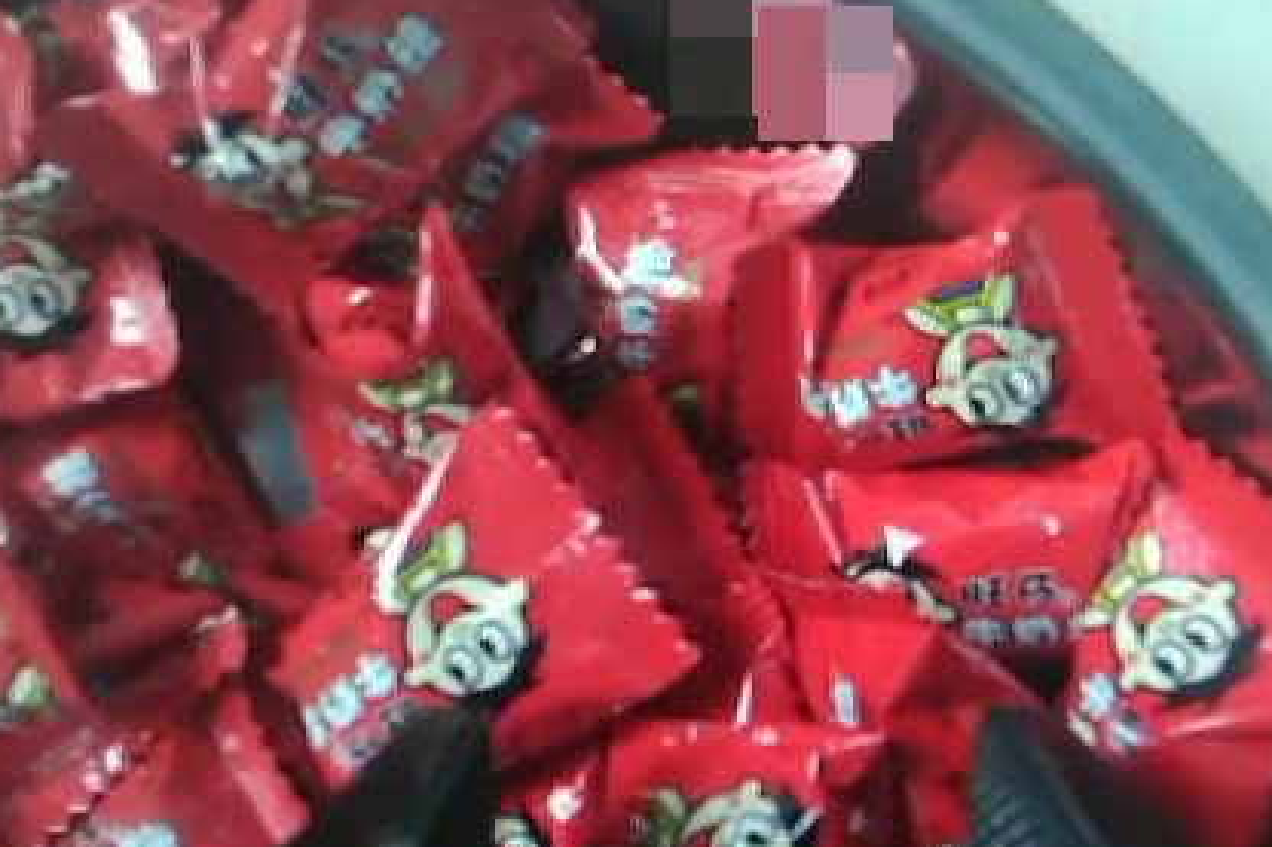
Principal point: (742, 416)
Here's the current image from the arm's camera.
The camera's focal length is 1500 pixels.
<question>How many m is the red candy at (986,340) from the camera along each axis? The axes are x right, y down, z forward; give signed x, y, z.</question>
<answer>0.022, -0.006, 0.134</answer>
